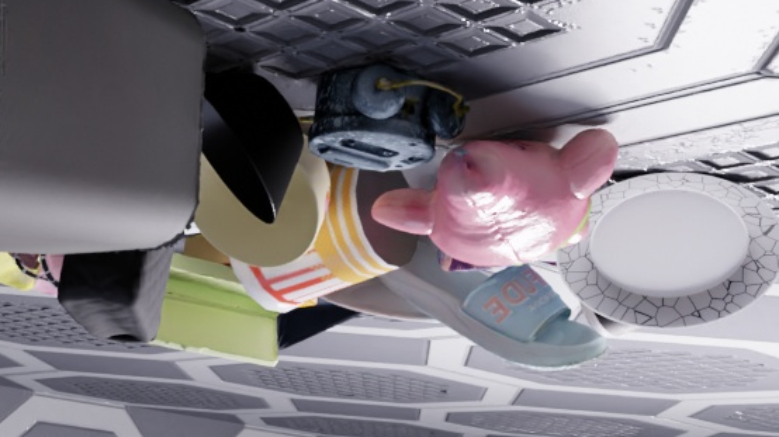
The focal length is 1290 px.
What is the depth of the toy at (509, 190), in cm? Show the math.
Edges: (372, 204), (607, 180)
Physical size ≈ 17.5 cm
Size in pixels = √((607 - 372)² + (204 - 180)²) = 236 px
Distance from the camera = focal length · physical size / size in pixels = 1290 · 17.5 / 236 = 95.7 cm
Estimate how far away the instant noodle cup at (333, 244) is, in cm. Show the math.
Edges: (253, 299), (411, 235)
Physical size ≈ 14.2 cm
Size in pixels = √((411 - 253)² + (299 - 235)²) = 170 px
Distance from the camera = focal length · physical size / size in pixels = 1290 · 14.2 / 170 = 107.8 cm
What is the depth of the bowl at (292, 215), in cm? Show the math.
Edges: (195, 209), (327, 209)
Physical size ≈ 10.1 cm
Size in pixels = 327 - 195 = 132 px
Distance from the camera = focal length · physical size / size in pixels = 1290 · 10.1 / 132 = 98.7 cm
